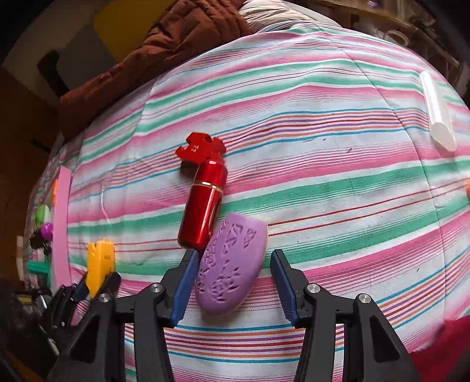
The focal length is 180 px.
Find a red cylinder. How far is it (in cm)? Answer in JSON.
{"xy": [206, 192], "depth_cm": 13.1}
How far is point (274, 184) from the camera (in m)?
0.14
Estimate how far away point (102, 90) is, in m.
0.23
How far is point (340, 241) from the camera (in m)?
0.11
